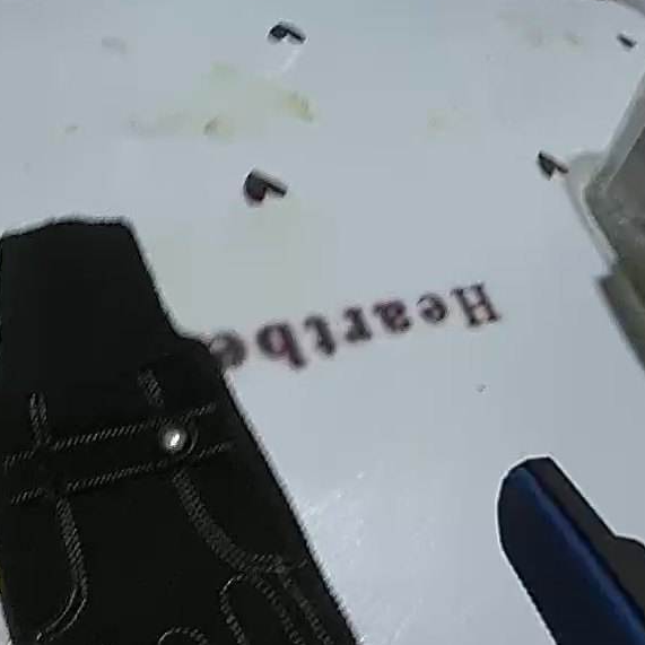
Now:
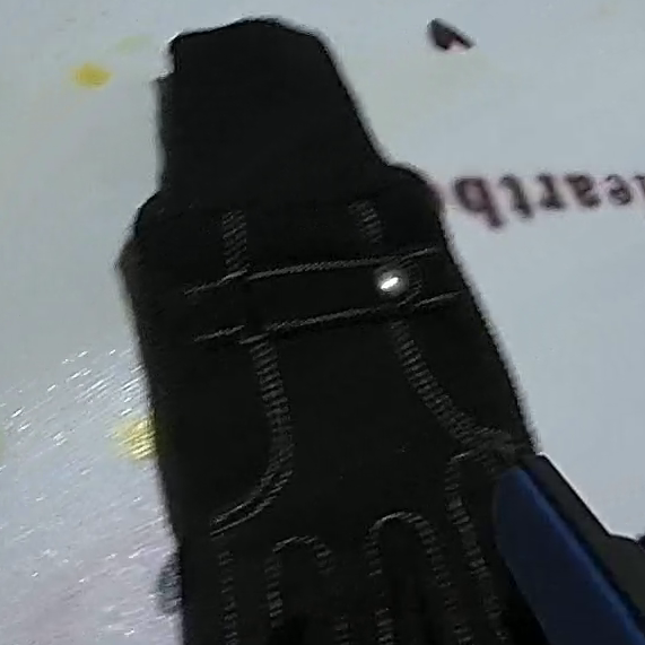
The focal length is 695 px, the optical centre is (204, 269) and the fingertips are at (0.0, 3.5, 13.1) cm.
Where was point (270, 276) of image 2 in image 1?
[65, 446]
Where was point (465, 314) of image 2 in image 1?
[244, 459]
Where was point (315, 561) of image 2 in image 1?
out of view
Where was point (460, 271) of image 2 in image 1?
[243, 420]
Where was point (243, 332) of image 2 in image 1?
[46, 492]
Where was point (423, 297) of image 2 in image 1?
[199, 450]
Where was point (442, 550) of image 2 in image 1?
out of view
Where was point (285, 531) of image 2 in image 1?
[88, 644]
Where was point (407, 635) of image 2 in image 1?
out of view
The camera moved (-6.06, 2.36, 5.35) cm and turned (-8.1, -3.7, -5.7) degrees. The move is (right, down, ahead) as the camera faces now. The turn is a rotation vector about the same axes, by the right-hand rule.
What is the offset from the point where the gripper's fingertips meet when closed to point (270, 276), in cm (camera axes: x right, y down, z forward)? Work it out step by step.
Match in image 1: (65, 446)
Lens distortion: small
Without the rotation = (65, 446) rotated by (8.1, 3.7, 5.7) degrees = (102, 331)
Parallax in x = 102 - 270 = -168 px
Pixels from centre = 102 - 204 = -102 px
Depth = (focal length · move right - pixels from centre · move ahead) / parallax = (695 · (-6.06) - (-102) · 5.35) / (-168) = (-4211.7 - (-545.7)) / (-168) = -3666 / (-168) = 21.8 cm
Right of the camera = (x - centre x) · depth / focal length = (270 - 204) · 21.8 / 695 = 2.1 cm
Down from the camera = (y - centre y) · depth / focal length = (276 - 269) · 21.8 / 695 = 0.2 cm
From the fingertips = (right, down, depth) - fingertips = (2.1, 0.2, 21.8) - (0.0, 3.5, 13.1) = (2.1, -3.3, 8.7) cm
Would the fingertips close on that exact spot? no
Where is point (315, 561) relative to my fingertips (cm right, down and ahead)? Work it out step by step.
Match in image 1: out of view, so can't triangulate
Estimated depth ≈ 18.2 cm
Right of the camera ≈ 3.1 cm
Down from the camera ≈ 8.3 cm
From the fingertips = (right, down, depth) - fingertips = (3.1, 8.3, 18.2) - (0.0, 3.5, 13.1) = (3.1, 4.8, 5.1) cm
Would the fingertips close on that exact spot? no
